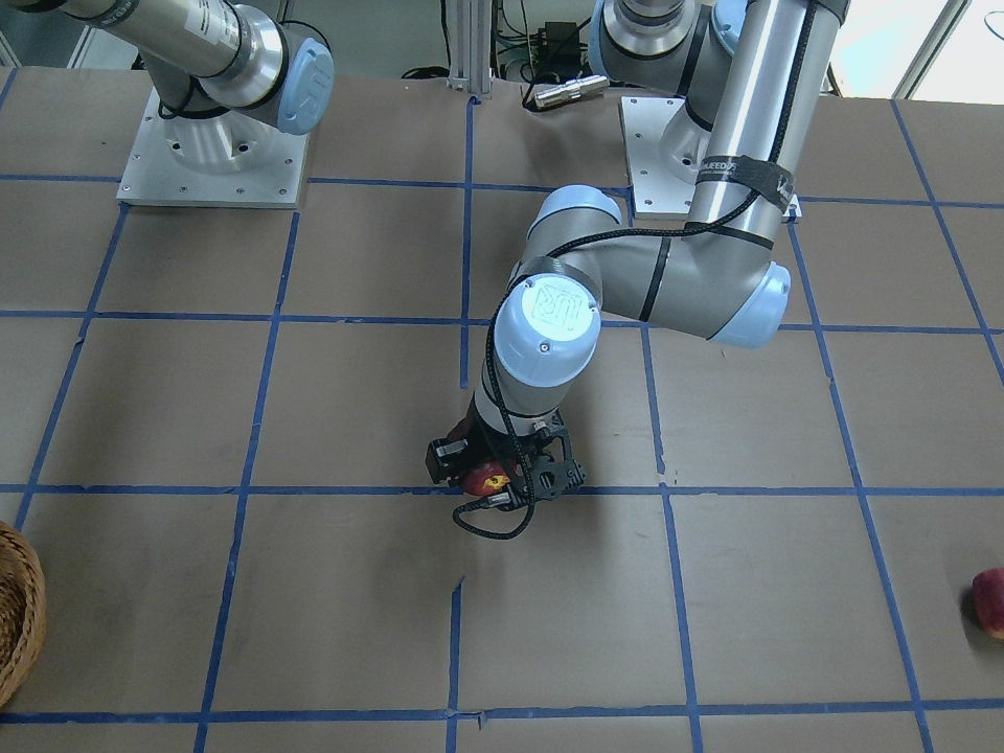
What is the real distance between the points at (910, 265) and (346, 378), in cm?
81.2
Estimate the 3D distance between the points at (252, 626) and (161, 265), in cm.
51.7
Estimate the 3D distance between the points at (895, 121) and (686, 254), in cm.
85.3
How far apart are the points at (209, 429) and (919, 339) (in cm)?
93.0
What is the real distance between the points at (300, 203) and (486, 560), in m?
0.588
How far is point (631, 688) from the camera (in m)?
0.752
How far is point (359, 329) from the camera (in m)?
0.957
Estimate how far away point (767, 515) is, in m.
0.858
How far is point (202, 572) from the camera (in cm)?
79.4
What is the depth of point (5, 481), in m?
0.831
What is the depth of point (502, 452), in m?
0.654
